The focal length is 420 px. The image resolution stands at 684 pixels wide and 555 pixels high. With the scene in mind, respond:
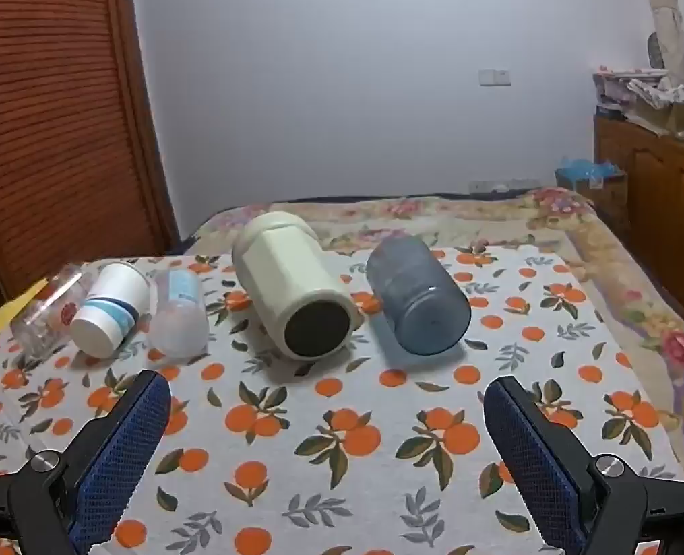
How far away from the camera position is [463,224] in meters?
1.274

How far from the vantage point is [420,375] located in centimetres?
30.8

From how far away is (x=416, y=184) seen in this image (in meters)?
2.277

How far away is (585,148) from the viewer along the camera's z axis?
2.018m

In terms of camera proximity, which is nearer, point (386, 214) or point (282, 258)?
point (282, 258)

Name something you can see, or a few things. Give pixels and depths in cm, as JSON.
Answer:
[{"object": "toppled cups", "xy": [290, 285], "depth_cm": 31.3}]

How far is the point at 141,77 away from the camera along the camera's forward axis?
6.781 ft

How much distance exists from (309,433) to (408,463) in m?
0.070

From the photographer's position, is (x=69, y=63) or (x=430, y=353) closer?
(x=430, y=353)

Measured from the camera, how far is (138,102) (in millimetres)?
1273

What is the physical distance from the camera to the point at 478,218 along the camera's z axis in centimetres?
129.6

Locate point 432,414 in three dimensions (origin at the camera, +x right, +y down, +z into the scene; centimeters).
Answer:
(6.3, 9.5, 27.2)

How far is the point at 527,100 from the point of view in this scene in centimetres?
196.1

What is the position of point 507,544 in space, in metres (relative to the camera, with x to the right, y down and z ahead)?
(0.089, 0.143, 0.175)

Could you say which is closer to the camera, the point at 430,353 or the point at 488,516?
the point at 488,516

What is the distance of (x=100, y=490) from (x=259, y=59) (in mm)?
2362

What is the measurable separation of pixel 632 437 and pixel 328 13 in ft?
7.409

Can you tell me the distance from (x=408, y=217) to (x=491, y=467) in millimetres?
1192
